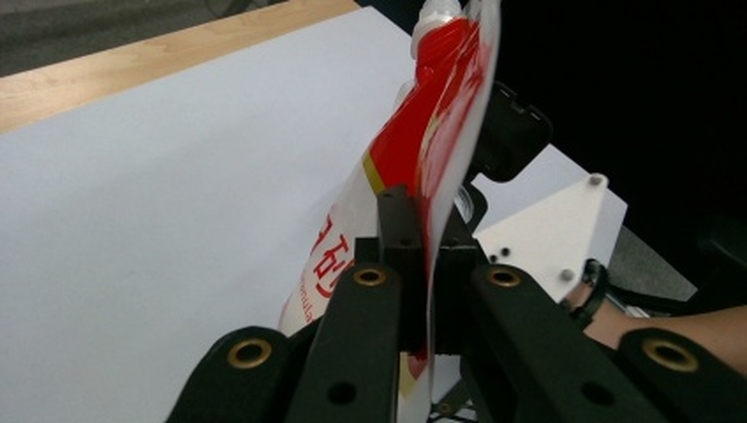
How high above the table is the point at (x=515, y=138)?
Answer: The point at (x=515, y=138) is 13 centimeters above the table.
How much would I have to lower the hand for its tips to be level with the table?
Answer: To bring its tips level with the table, the hand must descend 22 centimeters.
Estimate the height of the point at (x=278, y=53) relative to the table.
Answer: Relative to the table, the height of the point at (x=278, y=53) is 0 centimeters.
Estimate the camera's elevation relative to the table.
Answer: The camera is 30 centimeters above the table.
